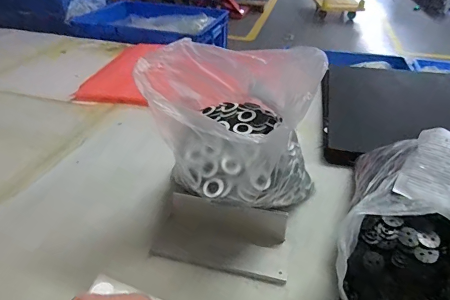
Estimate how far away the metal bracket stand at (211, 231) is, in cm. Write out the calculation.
Edge pixels: (161, 220), (289, 250)
Real span ~ 19.6 cm
Span in the image = sqrt((289 - 161)**2 + (250 - 220)**2) = 131 px
Focal length ~ 360 px
Depth = focal length * real span / span in the image = 360 * 19.6 / 131 = 53.9 cm
